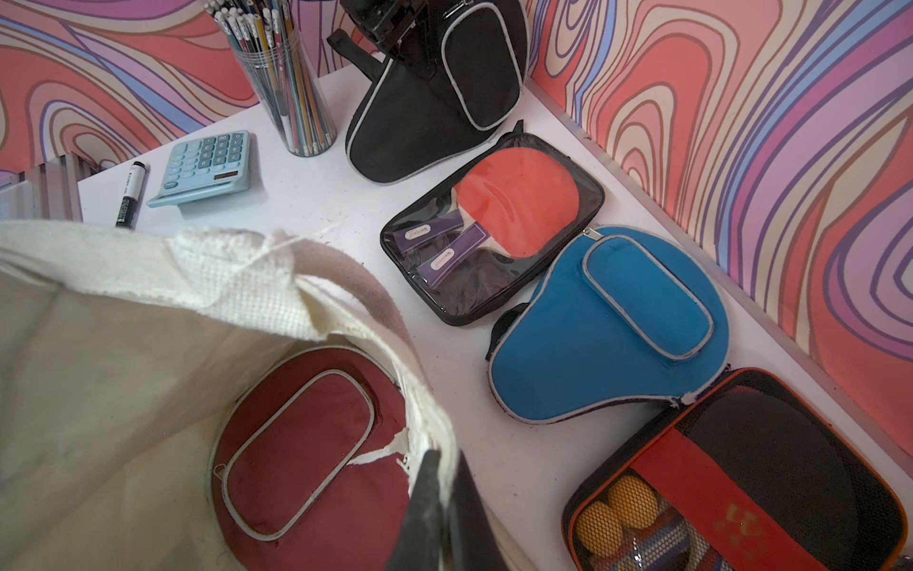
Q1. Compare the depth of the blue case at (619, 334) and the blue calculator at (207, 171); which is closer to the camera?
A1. The blue case

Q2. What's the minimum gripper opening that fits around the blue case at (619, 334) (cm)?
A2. Roughly 25.3 cm

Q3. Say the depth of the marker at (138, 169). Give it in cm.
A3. Roughly 48.4 cm

